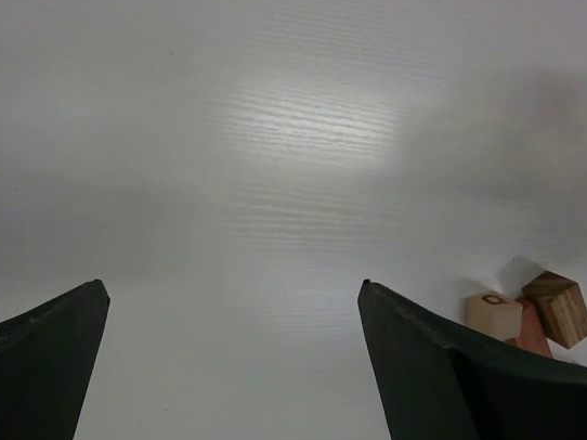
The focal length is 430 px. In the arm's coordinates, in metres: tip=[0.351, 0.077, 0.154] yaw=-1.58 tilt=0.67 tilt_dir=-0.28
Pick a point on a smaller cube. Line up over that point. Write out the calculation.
Smaller cube: at (492, 313)
Where the gripper would land: (194, 216)
Offset right in the image ≈ 0.232 m
Offset up in the image ≈ -0.085 m
Image right, in the arm's axes = (cos(yaw), sin(yaw)) = (cos(-1.58), sin(-1.58)) = (-0.009, -1.000)
Image up, in the arm's axes = (-sin(yaw), cos(yaw)) = (1.000, -0.009)
Move = offset right · image right + offset up · image up = 0.232 · (-0.009, -1.000) + (-0.085) · (1.000, -0.009) = (-0.087, -0.231) m
Target = tip + move = (0.351, 0.077) + (-0.087, -0.231) = (0.264, -0.154) m
Distance to move = √((-0.087)² + (-0.231)²) = 0.247 m
Already lined up (within 0.02 m)? 0.247 ≥ 0.02, so no
